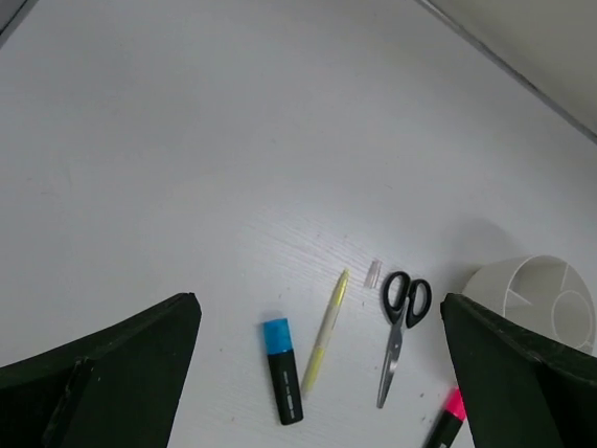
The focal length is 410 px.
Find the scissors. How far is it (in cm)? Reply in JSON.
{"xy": [409, 287], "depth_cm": 48.9}
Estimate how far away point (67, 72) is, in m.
0.379
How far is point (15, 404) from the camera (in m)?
0.066
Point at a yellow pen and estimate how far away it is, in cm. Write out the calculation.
Pixel: (337, 298)
Edge pixels: (304, 396), (346, 269)
Size in pixels = sqrt((346 - 304)**2 + (396 - 269)**2) = 134 px
True size ~ 14.2 cm
Depth = focal length * true size / size in pixels = 410 * 14.2 / 134 = 43.4 cm
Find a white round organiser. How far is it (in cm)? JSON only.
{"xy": [538, 292], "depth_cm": 46.5}
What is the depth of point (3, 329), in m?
0.335
